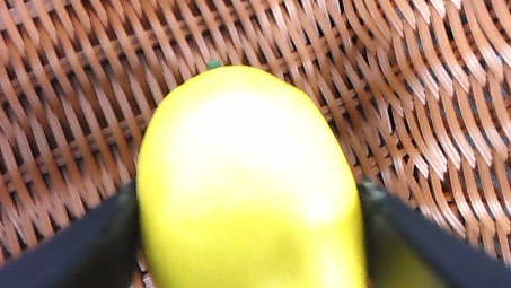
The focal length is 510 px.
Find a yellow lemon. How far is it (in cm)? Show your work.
Pixel: (250, 218)
Endpoints: (141, 220), (360, 209)
Size in pixels = √((360 - 141)² + (220 - 209)²) = 219 px
Actual size ≈ 5.0 cm
Depth = focal length × actual size / size in pixels = 510 × 5.0 / 219 = 11.6 cm
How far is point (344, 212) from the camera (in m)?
0.114
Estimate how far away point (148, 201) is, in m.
0.115
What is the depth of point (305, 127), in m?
0.120
